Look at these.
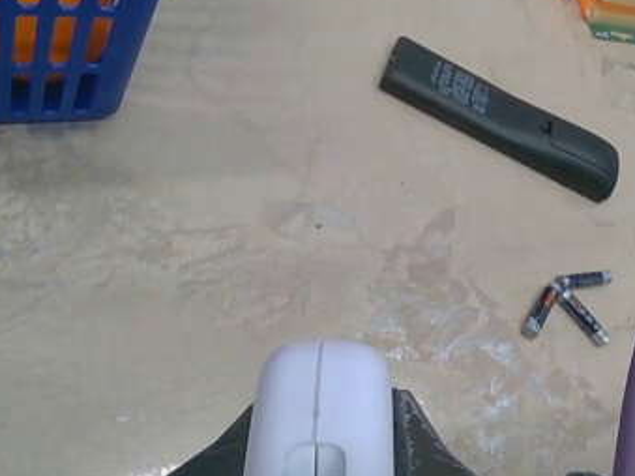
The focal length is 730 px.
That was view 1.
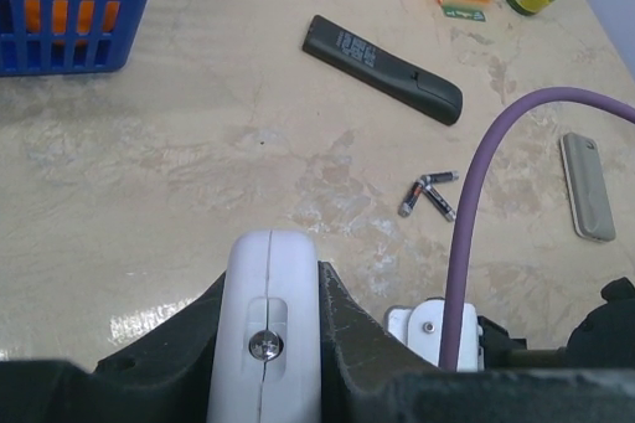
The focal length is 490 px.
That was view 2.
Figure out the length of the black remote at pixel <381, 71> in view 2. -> roughly 179mm
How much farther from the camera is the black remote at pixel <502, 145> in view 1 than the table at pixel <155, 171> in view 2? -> 130mm
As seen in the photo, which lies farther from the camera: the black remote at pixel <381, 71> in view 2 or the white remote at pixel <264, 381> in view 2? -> the black remote
